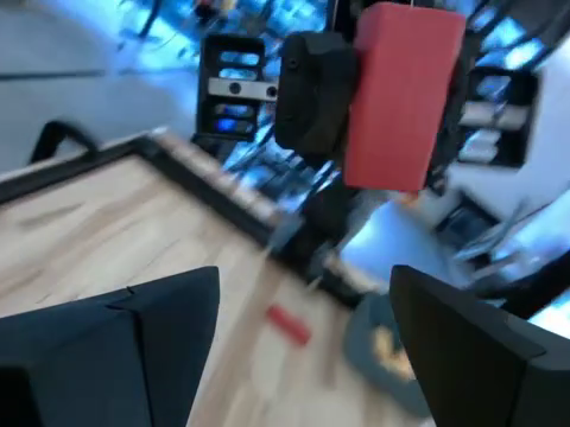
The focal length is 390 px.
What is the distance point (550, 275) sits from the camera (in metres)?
0.665

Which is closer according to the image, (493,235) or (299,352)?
(299,352)

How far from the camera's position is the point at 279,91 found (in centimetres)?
19.8

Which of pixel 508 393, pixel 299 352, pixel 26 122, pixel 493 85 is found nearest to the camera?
pixel 508 393

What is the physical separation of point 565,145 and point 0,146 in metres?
4.827

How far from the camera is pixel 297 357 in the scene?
56.1cm

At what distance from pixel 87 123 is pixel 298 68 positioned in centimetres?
261.2

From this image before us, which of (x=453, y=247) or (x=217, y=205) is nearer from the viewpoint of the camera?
(x=217, y=205)

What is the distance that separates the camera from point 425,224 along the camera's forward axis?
4489mm

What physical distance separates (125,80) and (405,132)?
3642 millimetres

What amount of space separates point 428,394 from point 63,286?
1.426 ft

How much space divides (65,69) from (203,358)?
11.079 ft

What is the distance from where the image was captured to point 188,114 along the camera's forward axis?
3.563m

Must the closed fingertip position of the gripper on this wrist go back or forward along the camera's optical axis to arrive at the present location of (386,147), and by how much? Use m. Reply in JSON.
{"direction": "forward", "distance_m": 0.057}

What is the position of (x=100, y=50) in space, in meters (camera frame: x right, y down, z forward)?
(-1.710, -1.510, 3.480)

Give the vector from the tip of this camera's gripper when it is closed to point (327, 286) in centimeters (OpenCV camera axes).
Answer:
(7.5, 12.2, 64.0)

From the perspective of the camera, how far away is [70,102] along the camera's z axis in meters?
2.491

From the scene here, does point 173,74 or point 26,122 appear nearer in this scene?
point 26,122

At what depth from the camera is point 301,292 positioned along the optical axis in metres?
0.701

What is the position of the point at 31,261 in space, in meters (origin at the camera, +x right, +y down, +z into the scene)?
(-0.284, 0.054, 0.416)

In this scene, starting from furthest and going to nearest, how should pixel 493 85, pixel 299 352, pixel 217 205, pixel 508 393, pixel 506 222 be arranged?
pixel 506 222, pixel 217 205, pixel 299 352, pixel 493 85, pixel 508 393

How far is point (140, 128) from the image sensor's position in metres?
2.812

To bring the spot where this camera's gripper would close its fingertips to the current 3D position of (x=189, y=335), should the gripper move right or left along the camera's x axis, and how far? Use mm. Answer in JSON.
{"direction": "left", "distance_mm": 26}

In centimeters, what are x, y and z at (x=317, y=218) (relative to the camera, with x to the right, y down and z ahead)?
(5.7, 1.0, 68.8)

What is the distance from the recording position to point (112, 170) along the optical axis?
2.105ft

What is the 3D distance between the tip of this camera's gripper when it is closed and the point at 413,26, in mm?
108

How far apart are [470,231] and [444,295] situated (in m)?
4.682
